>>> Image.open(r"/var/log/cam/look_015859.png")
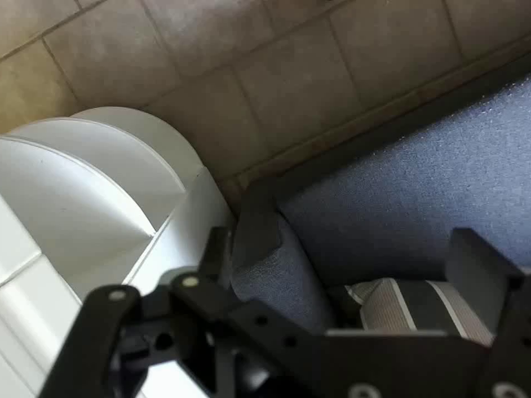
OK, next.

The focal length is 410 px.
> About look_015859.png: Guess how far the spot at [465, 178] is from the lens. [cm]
82
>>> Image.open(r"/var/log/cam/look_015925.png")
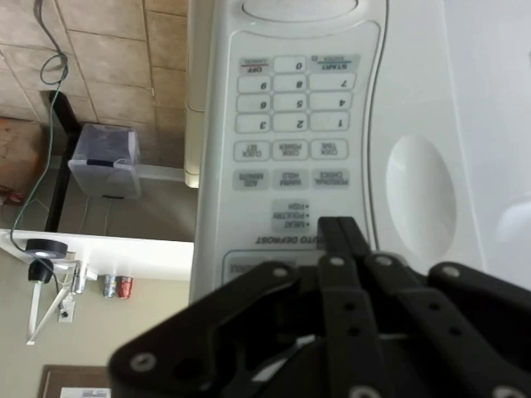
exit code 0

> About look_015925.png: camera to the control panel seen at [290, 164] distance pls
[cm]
19
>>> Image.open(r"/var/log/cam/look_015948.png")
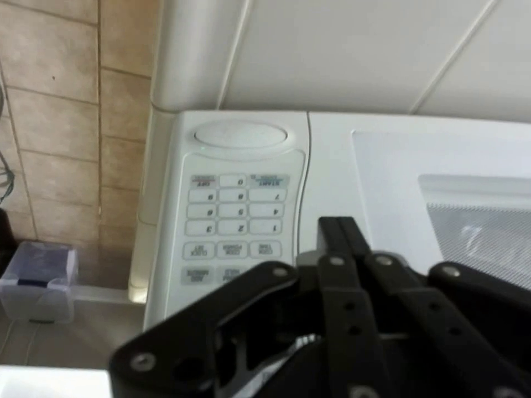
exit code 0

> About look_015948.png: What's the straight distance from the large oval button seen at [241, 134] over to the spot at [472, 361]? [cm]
23
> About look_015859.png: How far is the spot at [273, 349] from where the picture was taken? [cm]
8
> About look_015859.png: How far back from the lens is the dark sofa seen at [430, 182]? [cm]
83
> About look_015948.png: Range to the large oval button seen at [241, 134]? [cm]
28
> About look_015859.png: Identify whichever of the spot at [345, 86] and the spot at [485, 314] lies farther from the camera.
spot at [345, 86]
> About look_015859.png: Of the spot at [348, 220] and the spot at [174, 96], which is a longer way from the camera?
spot at [174, 96]
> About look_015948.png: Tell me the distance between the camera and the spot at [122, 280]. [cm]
241
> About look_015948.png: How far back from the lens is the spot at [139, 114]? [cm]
147
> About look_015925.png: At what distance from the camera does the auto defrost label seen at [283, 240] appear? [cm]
18
